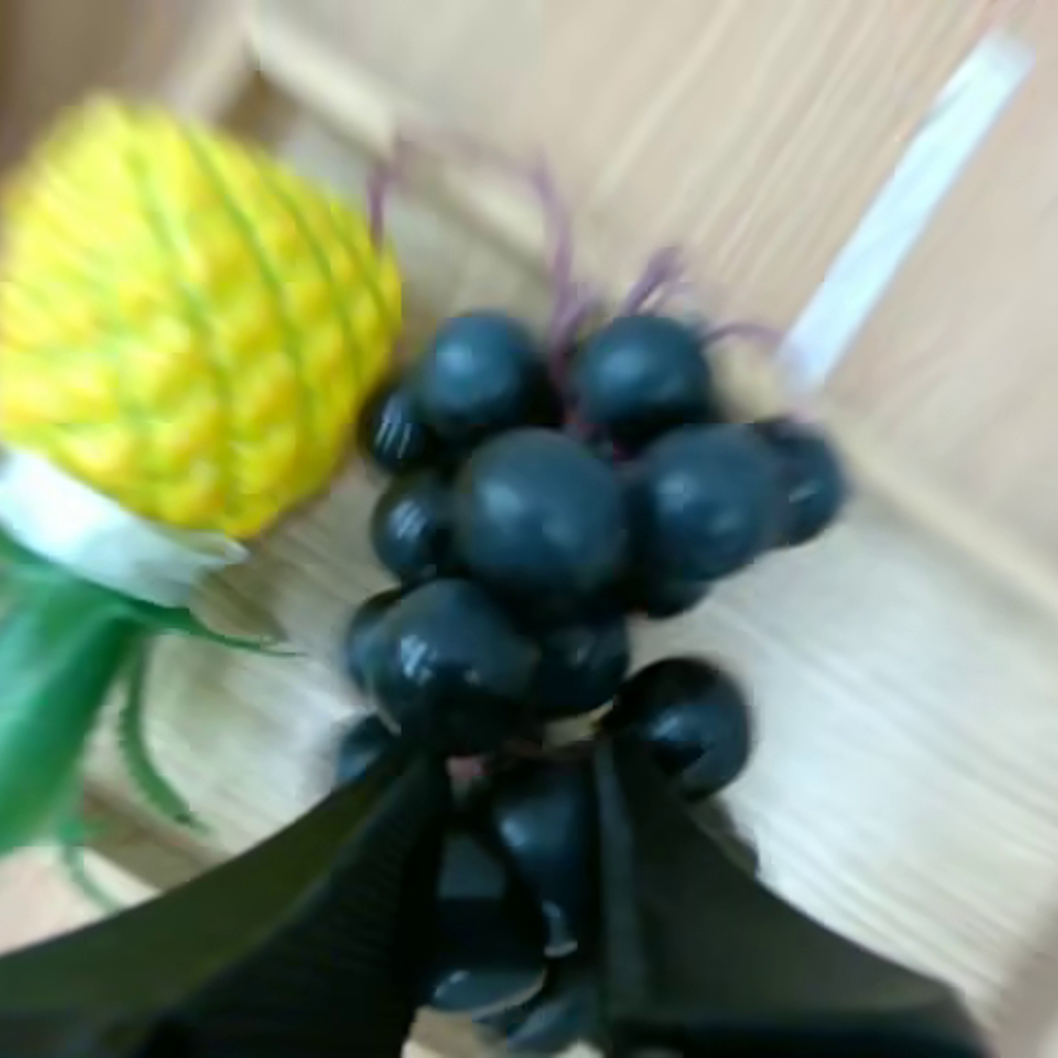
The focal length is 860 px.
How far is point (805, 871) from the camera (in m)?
0.189
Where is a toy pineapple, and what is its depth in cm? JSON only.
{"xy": [188, 309], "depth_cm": 11.9}
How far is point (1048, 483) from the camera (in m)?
0.195
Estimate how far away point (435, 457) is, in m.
0.144
